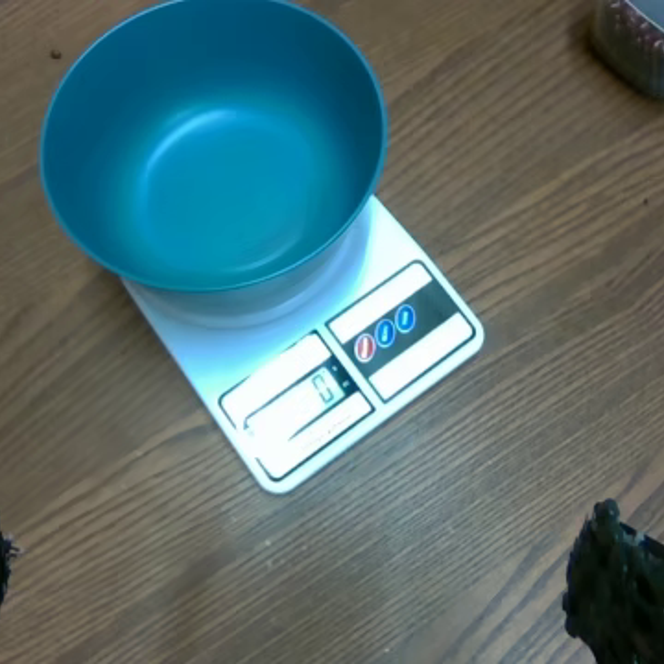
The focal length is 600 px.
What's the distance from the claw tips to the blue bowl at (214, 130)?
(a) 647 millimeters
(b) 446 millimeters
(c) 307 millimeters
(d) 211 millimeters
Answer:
(c) 307 millimeters
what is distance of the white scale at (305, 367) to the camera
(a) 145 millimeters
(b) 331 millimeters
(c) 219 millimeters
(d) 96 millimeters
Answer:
(b) 331 millimeters
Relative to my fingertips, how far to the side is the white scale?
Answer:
5 millimeters right
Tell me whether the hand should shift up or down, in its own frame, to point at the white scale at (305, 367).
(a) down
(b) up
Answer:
(a) down
